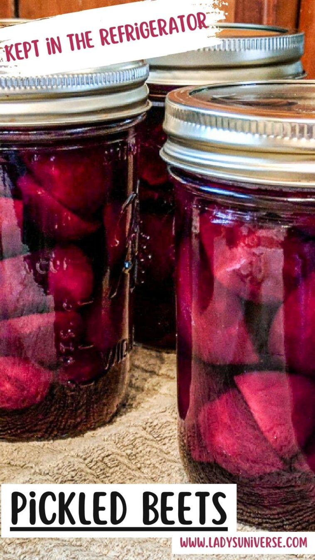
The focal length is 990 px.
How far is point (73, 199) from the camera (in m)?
0.338
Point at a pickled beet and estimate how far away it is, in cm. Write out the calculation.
Position in the image: (245, 259)
Edges: (200, 217), (284, 293)
Size in the image = √((284 - 200)² + (293 - 217)²) = 113 px
Real size ≈ 3.4 cm
Distance = focal length × real size / size in the image = 990 × 3.4 / 113 = 29.8 cm
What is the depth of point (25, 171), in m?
0.330
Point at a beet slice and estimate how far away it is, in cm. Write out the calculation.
Position in the image: (209, 314)
Edges: (178, 248), (234, 363)
Size in the image = √((234 - 178)² + (363 - 248)²) = 128 px
Real size ≈ 4.1 cm
Distance = focal length × real size / size in the image = 990 × 4.1 / 128 = 31.7 cm
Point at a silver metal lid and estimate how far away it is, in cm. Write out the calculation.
Position in the image: (235, 57)
Edges: (149, 72), (303, 45)
Size in the image = √((303 - 149)² + (72 - 45)²) = 156 px
Real size ≈ 5.9 cm
Distance = focal length × real size / size in the image = 990 × 5.9 / 156 = 37.4 cm
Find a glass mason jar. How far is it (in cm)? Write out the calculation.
Position in the image: (153, 172)
Edges: (135, 337), (238, 24)
Size in the image = √((238 - 135)² + (337 - 24)²) = 330 px
Real size ≈ 13.1 cm
Distance = focal length × real size / size in the image = 990 × 13.1 / 330 = 39.3 cm
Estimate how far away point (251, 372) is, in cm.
30.7
